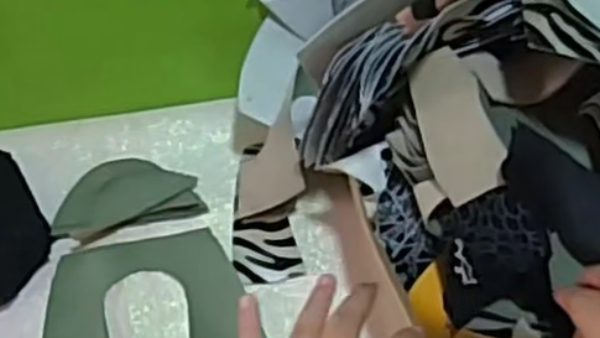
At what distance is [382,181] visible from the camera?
0.577m

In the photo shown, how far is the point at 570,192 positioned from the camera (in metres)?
0.512

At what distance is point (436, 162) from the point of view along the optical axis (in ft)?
1.773

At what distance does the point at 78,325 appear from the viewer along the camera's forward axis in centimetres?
62.4

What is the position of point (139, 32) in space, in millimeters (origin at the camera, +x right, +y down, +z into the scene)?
(-121, -102, 658)

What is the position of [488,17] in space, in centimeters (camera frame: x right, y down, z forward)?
(11.2, -9.0, 54.1)

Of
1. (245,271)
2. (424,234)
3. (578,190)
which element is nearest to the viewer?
(578,190)

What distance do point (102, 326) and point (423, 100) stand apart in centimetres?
27.6

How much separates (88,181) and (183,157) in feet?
0.257

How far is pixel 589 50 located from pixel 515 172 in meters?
0.078

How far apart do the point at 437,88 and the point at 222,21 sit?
196 mm

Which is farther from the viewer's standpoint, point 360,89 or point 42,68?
point 42,68

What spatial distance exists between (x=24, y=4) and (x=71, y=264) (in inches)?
7.57

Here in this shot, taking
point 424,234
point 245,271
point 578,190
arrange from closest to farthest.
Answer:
point 578,190 → point 424,234 → point 245,271

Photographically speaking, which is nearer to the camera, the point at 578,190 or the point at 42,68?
the point at 578,190

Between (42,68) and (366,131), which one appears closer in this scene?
(366,131)

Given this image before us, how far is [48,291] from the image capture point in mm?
636

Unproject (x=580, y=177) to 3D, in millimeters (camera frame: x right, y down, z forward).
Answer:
(157, 5, 512)

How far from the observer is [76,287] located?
0.639m

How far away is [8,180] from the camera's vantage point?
2.180 feet

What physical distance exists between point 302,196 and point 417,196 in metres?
0.153

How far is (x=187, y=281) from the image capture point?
64.6 cm

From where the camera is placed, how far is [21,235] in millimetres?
649
